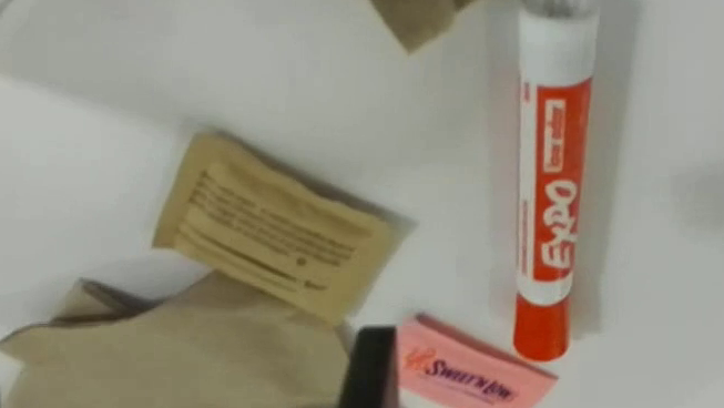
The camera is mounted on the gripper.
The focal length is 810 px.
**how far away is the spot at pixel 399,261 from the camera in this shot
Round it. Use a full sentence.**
Along the camera's viewing axis, the spot at pixel 399,261 is 0.25 meters out.

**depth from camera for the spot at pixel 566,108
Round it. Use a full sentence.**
The distance from the camera to the spot at pixel 566,108 is 0.20 meters.

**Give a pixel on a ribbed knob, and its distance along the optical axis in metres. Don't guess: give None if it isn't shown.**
None

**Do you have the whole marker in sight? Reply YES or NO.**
YES

